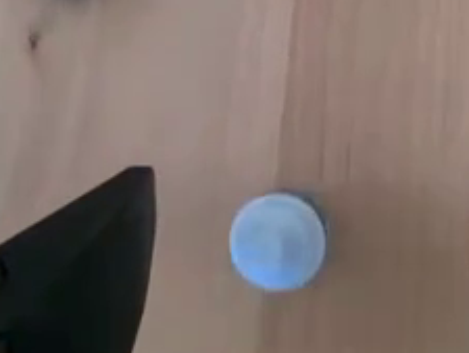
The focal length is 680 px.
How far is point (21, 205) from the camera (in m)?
0.17
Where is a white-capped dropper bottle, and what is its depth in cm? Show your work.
Position in the image: (274, 239)
Opposite edges: (278, 193), (278, 291)
Size in pixels = 291 − 193 = 98 px
Real size ≈ 1.7 cm
Distance from the camera = focal length × real size / size in pixels = 680 × 1.7 / 98 = 11.8 cm
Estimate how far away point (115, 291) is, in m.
0.09
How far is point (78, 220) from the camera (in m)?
0.08
